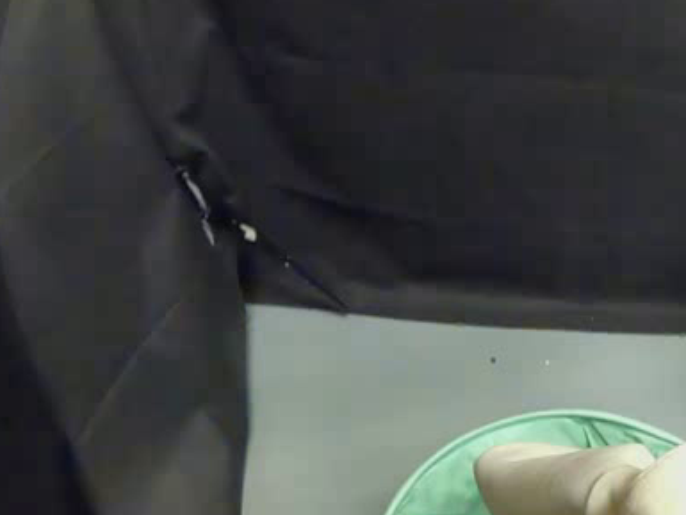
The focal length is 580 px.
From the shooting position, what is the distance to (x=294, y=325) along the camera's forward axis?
1.382 metres

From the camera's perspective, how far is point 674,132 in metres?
0.775

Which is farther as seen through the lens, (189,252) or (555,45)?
(189,252)

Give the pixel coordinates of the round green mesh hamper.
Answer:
(448,503)

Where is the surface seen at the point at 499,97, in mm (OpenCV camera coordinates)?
(222, -281, 827)

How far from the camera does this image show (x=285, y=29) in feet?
2.762

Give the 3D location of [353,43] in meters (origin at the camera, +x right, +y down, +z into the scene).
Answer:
(-0.014, -0.363, 0.833)

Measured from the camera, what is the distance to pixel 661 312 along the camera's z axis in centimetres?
112.8

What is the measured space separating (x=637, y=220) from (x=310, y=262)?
2.252 ft

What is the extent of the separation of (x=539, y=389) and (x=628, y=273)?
0.357 metres

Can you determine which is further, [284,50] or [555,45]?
[284,50]

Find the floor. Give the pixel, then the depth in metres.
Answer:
[496, 378], 1.206 metres

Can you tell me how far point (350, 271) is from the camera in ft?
4.156

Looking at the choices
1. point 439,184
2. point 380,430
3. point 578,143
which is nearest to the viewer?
point 578,143

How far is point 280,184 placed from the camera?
3.601 feet

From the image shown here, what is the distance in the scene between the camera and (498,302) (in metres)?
1.224

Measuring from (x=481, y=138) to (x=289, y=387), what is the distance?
2.408 feet

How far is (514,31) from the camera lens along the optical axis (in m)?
0.736

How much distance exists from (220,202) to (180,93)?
28.1 cm
